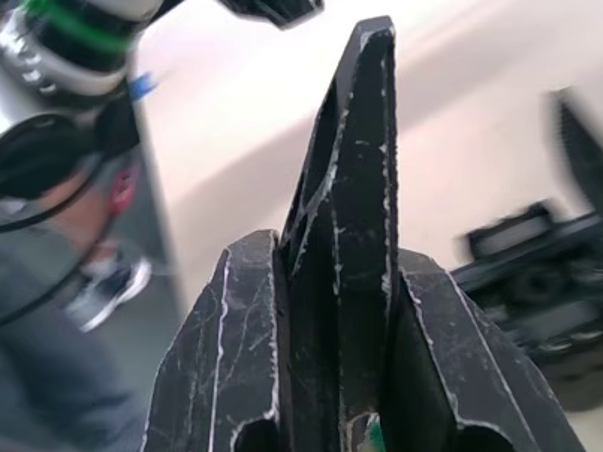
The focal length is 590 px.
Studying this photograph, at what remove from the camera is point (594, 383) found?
0.688 feet

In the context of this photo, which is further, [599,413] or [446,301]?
[599,413]

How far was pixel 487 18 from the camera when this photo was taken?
0.398m

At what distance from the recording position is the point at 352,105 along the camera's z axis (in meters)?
0.073

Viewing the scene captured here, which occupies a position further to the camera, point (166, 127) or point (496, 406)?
point (166, 127)

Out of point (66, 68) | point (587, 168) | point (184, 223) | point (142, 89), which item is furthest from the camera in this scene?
point (142, 89)

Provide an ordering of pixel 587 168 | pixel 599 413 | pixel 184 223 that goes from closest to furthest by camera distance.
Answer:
pixel 587 168, pixel 599 413, pixel 184 223

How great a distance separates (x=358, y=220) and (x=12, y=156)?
289 mm

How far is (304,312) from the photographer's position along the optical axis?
0.077 metres

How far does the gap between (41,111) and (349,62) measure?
0.891 ft

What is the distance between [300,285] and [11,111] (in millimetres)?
275

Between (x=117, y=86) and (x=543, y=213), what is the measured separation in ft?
0.743

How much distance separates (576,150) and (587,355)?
0.068 meters

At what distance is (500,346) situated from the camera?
6.8cm

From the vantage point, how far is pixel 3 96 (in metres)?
0.297

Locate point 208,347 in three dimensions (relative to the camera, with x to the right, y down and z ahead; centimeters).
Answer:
(-1.0, 1.3, 6.5)

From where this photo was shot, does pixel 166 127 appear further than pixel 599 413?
Yes

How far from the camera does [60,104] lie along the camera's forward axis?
1.009 feet

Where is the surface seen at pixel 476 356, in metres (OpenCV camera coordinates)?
(0.019, 0.014, 0.066)

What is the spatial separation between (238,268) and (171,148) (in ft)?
1.433

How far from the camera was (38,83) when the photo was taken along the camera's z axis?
0.972 feet

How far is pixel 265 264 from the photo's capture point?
0.079 metres

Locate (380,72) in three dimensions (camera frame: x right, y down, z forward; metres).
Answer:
(0.010, -0.019, 0.074)
